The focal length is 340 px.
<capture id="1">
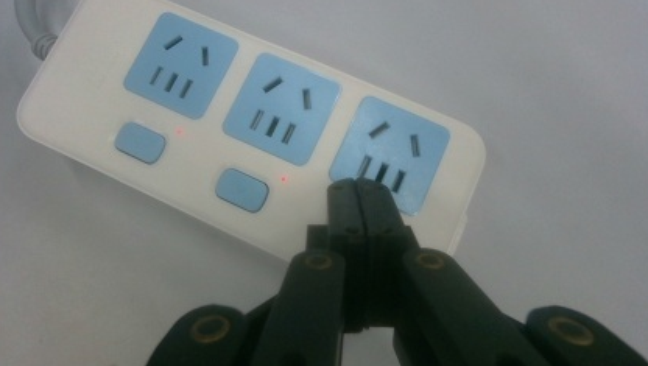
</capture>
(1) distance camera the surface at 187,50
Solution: Roughly 128mm.
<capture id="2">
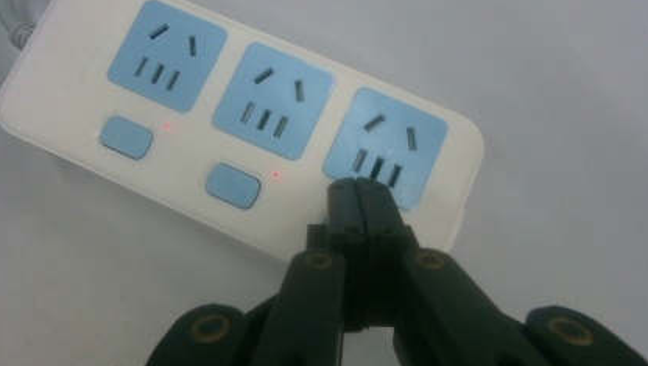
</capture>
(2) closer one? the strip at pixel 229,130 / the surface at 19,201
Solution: The strip at pixel 229,130.
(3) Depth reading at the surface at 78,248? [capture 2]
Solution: Roughly 144mm.
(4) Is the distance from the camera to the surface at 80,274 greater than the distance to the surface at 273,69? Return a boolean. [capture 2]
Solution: True
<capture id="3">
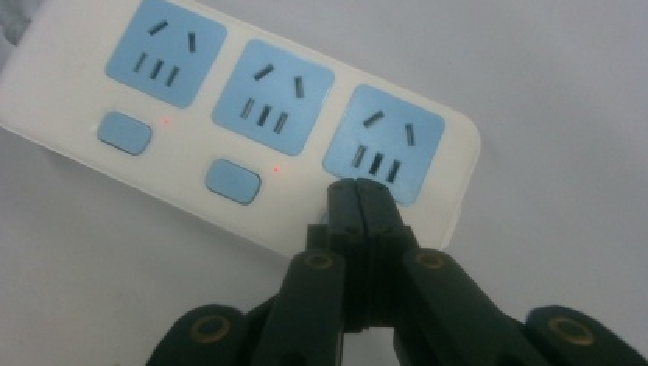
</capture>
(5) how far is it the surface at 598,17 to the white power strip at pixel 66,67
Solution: Roughly 228mm.
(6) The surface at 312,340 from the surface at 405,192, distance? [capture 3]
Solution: Roughly 74mm.
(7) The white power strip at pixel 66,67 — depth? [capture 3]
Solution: Roughly 121mm.
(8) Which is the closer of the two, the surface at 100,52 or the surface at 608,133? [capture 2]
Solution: The surface at 100,52.
